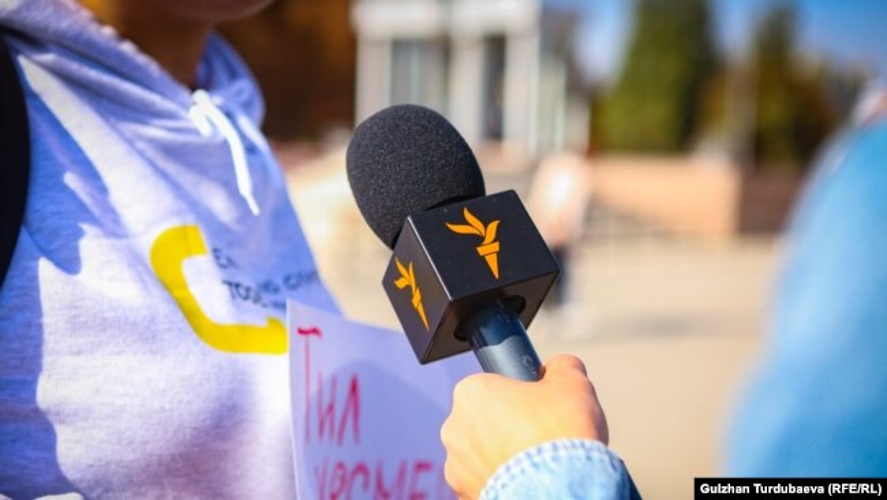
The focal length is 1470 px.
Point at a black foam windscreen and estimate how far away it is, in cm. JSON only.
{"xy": [408, 167], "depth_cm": 77.4}
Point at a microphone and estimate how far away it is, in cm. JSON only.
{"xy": [449, 242], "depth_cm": 70.9}
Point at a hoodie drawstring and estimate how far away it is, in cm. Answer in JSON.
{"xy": [232, 138], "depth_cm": 87.5}
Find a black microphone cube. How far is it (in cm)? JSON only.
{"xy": [466, 269], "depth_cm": 70.1}
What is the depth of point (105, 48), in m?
0.809
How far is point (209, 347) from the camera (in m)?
0.790
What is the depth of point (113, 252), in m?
0.777
